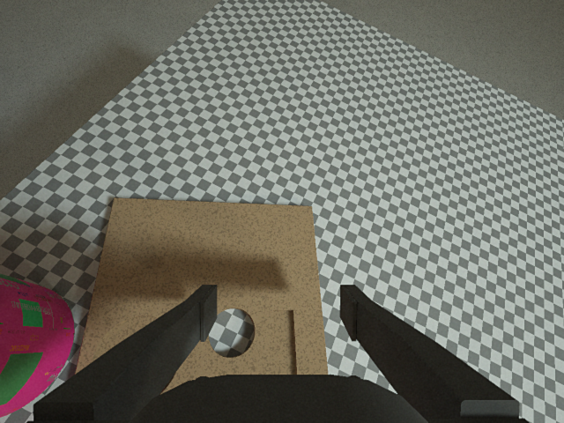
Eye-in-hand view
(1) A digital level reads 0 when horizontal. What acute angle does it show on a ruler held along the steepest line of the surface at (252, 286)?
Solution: 0 deg
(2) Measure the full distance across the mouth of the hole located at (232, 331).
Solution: 3.1 cm
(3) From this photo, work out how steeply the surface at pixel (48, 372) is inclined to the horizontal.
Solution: 90 deg
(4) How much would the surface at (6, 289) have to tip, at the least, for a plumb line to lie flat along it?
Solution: 0 deg
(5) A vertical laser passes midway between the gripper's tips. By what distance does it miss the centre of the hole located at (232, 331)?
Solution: 3.0 cm
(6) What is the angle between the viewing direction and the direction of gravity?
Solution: 27 deg
